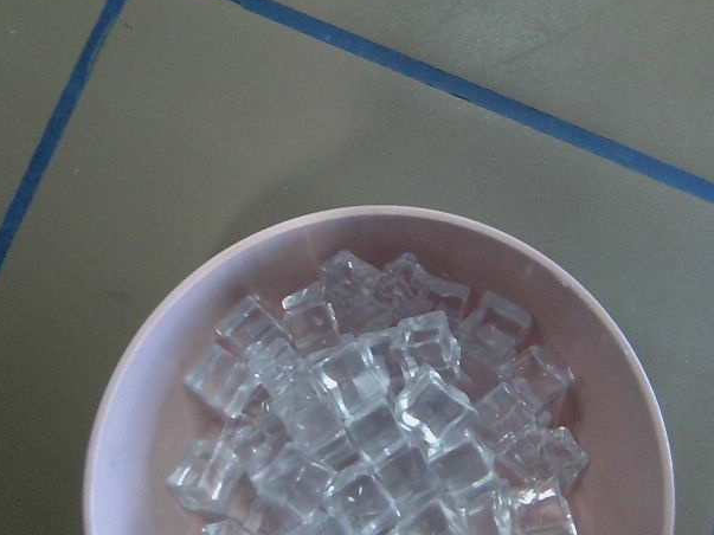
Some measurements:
Query: Find the depth of the surface at (256, 380). Tell me briefly.
Result: The surface at (256, 380) sits 234 millimeters from the camera.
Query: Estimate, in the real 3D scene, the distance from the surface at (191, 63) to the surface at (364, 56). Answer in a sentence.
Result: A straight line from the surface at (191, 63) to the surface at (364, 56) would be 93 millimeters long.
Query: Range to the surface at (143, 472)? Answer in a sentence.
Result: The estimated depth of the surface at (143, 472) from the camera is 221 millimeters.
Query: Give the 3D distance separating the surface at (143, 472) and the surface at (169, 27). Answer in a sentence.
Result: The straight-line distance between the surface at (143, 472) and the surface at (169, 27) is 226 millimeters.
Query: What depth would a depth sensor at the camera report for the surface at (200, 485)? Answer in a sentence.
Result: Looking through the camera, the surface at (200, 485) is about 238 millimeters away.
